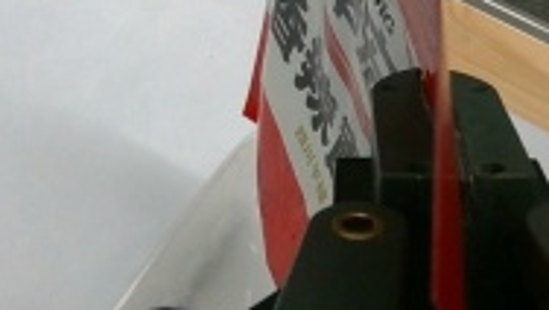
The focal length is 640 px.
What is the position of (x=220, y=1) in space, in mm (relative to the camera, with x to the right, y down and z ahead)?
(-35, -103, 426)

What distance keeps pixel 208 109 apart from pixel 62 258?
0.11m

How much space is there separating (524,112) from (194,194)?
22.9cm

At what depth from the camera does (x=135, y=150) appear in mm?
372

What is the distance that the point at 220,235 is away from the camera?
35.2 centimetres

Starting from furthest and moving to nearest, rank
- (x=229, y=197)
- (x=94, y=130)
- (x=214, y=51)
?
(x=214, y=51) > (x=94, y=130) > (x=229, y=197)

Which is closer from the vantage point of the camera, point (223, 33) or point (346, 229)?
point (346, 229)

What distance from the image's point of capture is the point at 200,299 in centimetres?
33.6

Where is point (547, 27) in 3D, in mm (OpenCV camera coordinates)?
(563, -260, 1227)

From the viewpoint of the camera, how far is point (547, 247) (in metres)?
0.07

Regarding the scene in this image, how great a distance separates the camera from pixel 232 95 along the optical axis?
39.3 centimetres

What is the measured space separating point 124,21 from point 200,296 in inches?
7.17

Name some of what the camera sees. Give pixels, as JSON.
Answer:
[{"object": "packet", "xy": [346, 7]}]

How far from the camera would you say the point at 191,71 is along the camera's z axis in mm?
399

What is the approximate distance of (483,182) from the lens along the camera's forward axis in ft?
0.25

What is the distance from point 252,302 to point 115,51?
17.6 centimetres

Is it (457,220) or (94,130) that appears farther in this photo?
(94,130)

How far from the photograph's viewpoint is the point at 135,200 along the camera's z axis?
0.36 meters
